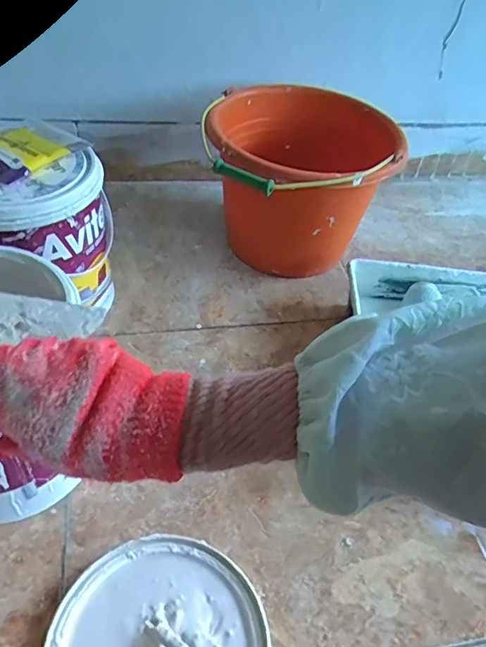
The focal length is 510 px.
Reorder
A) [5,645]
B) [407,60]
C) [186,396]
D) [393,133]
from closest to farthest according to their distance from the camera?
[186,396] < [5,645] < [393,133] < [407,60]

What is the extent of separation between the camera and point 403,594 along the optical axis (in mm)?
468

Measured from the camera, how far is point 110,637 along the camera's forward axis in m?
0.418

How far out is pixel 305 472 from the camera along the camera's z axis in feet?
0.920

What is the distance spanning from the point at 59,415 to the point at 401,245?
0.708 meters

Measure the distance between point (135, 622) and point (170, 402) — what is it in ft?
0.813

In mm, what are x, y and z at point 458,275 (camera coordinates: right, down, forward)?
(299, -67, 703)

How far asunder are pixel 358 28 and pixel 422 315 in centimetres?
91.4

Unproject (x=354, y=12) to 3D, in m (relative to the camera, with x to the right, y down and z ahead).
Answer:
(0.214, -0.598, 0.973)

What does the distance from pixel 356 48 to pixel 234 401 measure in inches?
37.63

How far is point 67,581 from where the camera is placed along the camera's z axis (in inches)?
17.69

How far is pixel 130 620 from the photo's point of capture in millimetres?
429

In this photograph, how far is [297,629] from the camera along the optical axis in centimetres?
43.9

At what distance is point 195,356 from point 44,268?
0.795 feet

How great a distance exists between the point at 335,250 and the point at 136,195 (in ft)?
1.209

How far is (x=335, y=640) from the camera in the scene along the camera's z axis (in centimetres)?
43.5

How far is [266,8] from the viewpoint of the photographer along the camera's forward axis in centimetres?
111.7

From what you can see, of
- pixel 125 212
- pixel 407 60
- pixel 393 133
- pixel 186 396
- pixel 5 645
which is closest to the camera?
pixel 186 396

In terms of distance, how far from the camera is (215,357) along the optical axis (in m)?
0.645

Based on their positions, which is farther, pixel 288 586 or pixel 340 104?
pixel 340 104

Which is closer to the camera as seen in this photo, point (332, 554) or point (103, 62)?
point (332, 554)

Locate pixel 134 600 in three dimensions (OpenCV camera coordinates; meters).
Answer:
(-0.094, 0.241, 0.439)

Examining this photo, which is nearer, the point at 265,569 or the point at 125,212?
the point at 265,569
